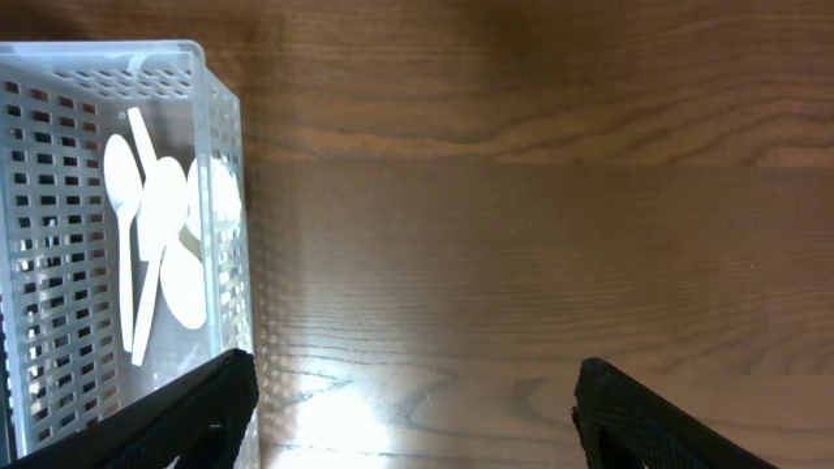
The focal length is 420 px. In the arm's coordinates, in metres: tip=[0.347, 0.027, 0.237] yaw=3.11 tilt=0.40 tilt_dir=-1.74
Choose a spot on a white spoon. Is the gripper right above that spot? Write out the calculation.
White spoon: pixel (123, 181)
Going straight down, the gripper lands at: (396, 265)
Offset right in the picture ≈ -0.206 m
Offset up in the picture ≈ 0.065 m
Picture right, in the arm's axes = (cos(yaw), sin(yaw)) = (cos(3.11), sin(3.11)) = (-1.000, 0.032)
Picture up, in the arm's axes = (-sin(yaw), cos(yaw)) = (-0.032, -1.000)
Move = offset right × picture right + offset up × picture up = -0.206 × (-1.000, 0.032) + 0.065 × (-0.032, -1.000) = (0.204, -0.072) m
Target = tip + move = (0.347, 0.027) + (0.204, -0.072) = (0.551, -0.045) m
Distance to move = √(0.204² + (-0.072)²) = 0.216 m
Lined up (within 0.02 m)? 0.216 ≥ 0.02, so no
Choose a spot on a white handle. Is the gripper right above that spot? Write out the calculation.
White handle: pixel (151, 278)
Going straight down, the gripper lands at: (396, 265)
Offset right in the picture ≈ -0.190 m
Offset up in the picture ≈ -0.009 m
Picture right, in the arm's axes = (cos(yaw), sin(yaw)) = (cos(3.11), sin(3.11)) = (-1.000, 0.032)
Picture up, in the arm's axes = (-sin(yaw), cos(yaw)) = (-0.032, -1.000)
Move = offset right × picture right + offset up × picture up = -0.190 × (-1.000, 0.032) + (-0.009) × (-0.032, -1.000) = (0.190, 0.003) m
Target = tip + move = (0.347, 0.027) + (0.190, 0.003) = (0.537, 0.030) m
Distance to move = √(0.190² + 0.003²) = 0.190 m
Lined up (within 0.02 m)? 0.190 ≥ 0.02, so no
